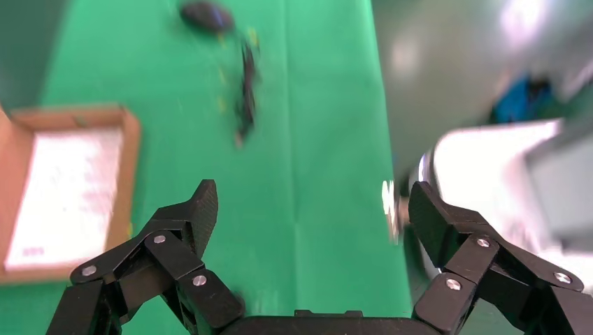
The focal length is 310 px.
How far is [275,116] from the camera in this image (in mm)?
524

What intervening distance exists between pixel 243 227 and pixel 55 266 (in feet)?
0.88

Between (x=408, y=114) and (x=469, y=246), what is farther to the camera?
(x=408, y=114)

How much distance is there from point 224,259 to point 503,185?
1.411 ft

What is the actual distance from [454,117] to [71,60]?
72.8 cm

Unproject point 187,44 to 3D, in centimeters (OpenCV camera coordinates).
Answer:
(-21.6, -25.0, 59.4)

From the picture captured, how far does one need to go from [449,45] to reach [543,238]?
0.39m

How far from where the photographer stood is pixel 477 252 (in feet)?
0.33

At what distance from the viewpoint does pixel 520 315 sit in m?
0.10

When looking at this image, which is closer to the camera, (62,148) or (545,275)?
(545,275)

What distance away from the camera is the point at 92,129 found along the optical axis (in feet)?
1.71

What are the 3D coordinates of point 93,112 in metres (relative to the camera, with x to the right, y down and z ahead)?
(-0.338, -0.097, 0.501)

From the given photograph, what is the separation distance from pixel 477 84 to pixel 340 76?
0.838ft

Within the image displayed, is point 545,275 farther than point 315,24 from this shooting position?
No

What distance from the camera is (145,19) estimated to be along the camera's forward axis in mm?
626

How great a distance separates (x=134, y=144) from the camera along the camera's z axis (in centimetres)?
49.8

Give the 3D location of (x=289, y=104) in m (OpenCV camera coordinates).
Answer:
(-0.014, -0.117, 0.533)

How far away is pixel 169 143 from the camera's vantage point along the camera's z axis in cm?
51.5

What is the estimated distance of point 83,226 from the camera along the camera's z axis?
45.5cm

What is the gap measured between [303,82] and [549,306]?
50.9 centimetres

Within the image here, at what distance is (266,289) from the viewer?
42.2 cm
